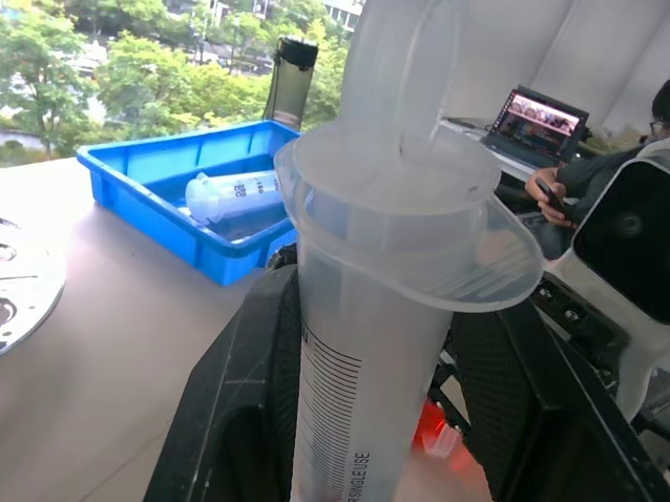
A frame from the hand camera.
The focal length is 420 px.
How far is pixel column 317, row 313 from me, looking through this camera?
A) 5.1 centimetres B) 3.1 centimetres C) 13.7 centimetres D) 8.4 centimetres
D)
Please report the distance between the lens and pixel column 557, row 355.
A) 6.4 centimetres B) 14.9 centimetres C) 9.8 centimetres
A)
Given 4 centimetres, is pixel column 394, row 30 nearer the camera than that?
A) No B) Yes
A)
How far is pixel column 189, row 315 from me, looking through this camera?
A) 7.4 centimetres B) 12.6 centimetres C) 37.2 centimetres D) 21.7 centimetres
C)
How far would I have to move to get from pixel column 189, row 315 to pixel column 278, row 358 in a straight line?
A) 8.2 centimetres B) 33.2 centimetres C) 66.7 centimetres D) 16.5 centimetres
B)
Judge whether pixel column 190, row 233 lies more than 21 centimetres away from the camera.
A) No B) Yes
B)
